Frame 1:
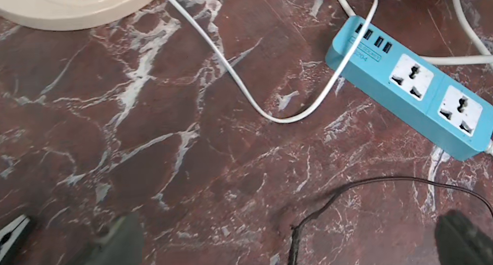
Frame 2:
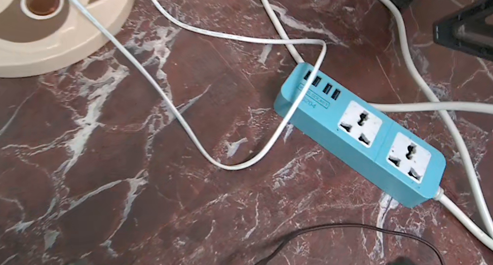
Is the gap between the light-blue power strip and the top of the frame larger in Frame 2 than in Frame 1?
Yes.
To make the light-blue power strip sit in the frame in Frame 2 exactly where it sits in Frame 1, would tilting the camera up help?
No.
